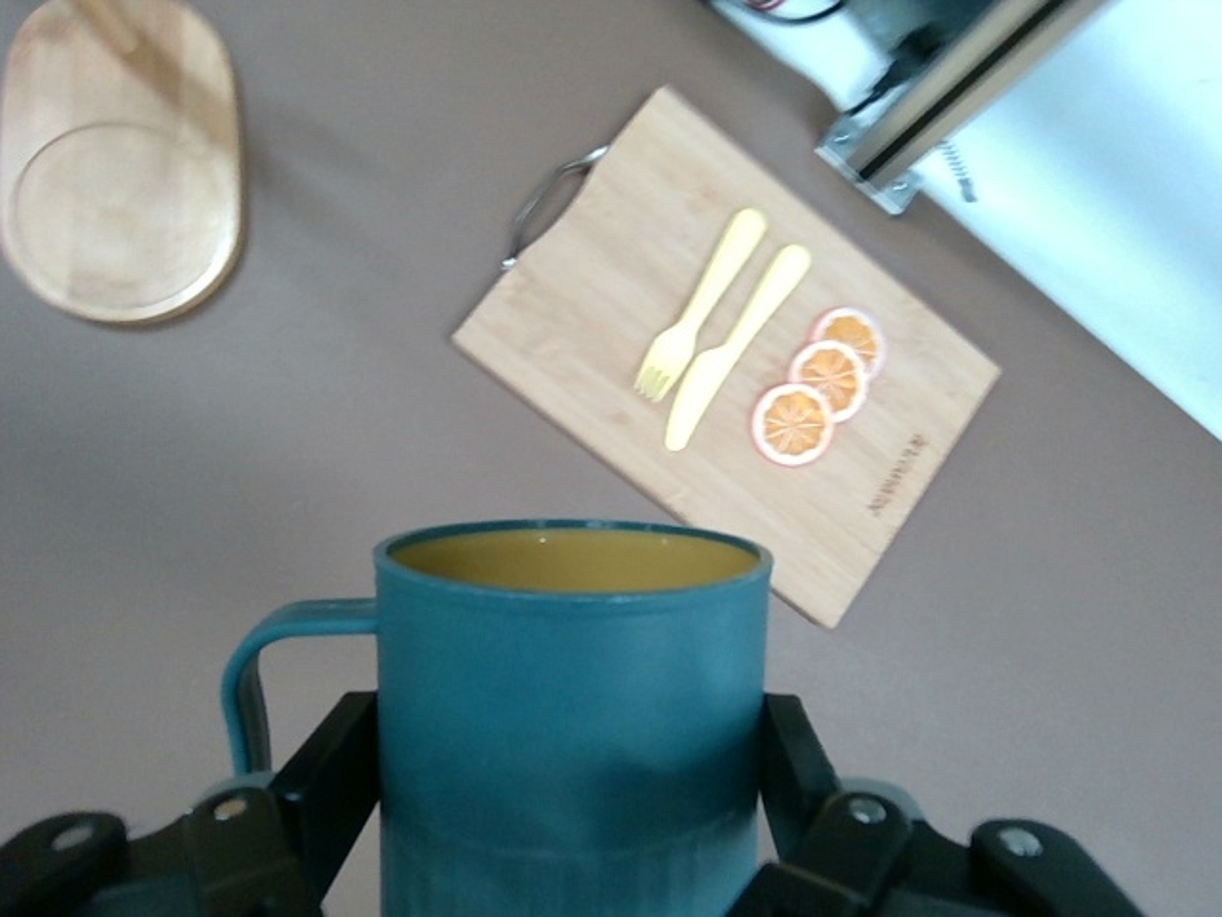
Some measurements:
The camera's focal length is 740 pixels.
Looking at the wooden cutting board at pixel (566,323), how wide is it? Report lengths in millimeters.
322
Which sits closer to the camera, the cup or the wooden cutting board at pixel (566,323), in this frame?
cup
